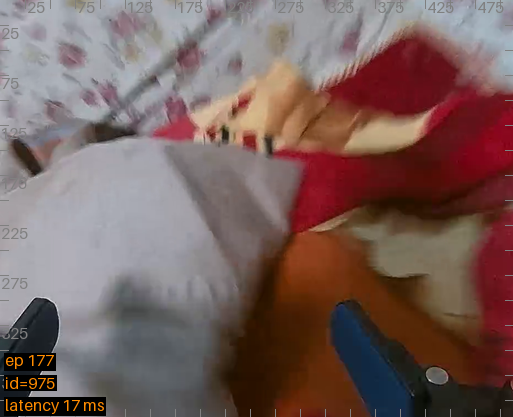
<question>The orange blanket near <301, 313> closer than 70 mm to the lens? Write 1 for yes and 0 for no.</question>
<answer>0</answer>
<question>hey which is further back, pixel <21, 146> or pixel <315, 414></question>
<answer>pixel <21, 146></answer>
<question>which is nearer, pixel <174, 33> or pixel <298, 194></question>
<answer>pixel <298, 194></answer>
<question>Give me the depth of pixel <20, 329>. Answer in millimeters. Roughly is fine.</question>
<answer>76 mm</answer>
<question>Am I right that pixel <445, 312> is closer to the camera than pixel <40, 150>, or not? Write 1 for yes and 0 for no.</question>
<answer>1</answer>
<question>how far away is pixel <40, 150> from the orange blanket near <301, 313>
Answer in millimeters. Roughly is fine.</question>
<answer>295 mm</answer>
